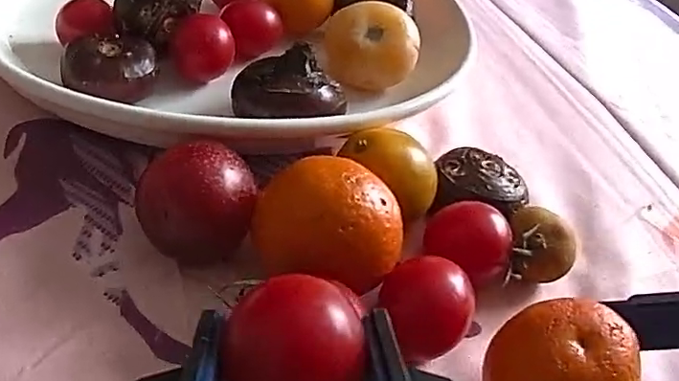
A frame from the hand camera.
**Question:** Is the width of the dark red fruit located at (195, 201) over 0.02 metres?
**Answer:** Yep.

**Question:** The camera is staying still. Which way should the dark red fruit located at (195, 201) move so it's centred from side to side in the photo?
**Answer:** right

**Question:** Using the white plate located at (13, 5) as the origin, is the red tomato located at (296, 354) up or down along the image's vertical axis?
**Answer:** down

